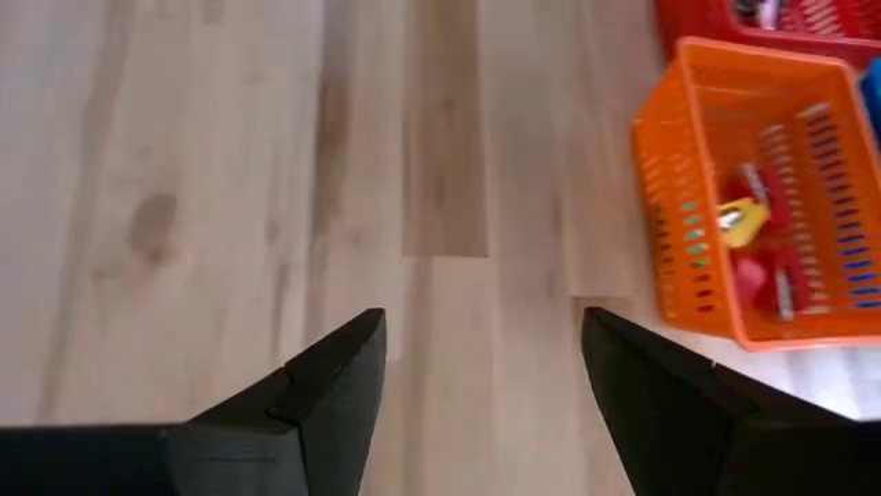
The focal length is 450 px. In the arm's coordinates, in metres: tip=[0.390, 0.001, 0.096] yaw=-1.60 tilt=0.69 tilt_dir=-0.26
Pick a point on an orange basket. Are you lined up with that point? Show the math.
Orange basket: pixel (760, 105)
Where the gripper would land if lowered straight down: (429, 355)
Gap right in the picture ≈ 0.199 m
Gap up in the picture ≈ 0.152 m
Picture right, in the arm's axes = (cos(yaw), sin(yaw)) = (cos(-1.60), sin(-1.60)) = (-0.029, -1.000)
Picture up, in the arm's axes = (-sin(yaw), cos(yaw)) = (1.000, -0.029)
Move = gap right * picture right + gap up * picture up = 0.199 * (-0.029, -1.000) + 0.152 * (1.000, -0.029) = (0.146, -0.203) m
New position = tip + move = (0.390, 0.001) + (0.146, -0.203) = (0.536, -0.202) m
Distance to move = sqrt(0.146^2 + (-0.203)^2) = 0.250 m
Lined up (within 0.02 m)? 0.250 >= 0.02, so no
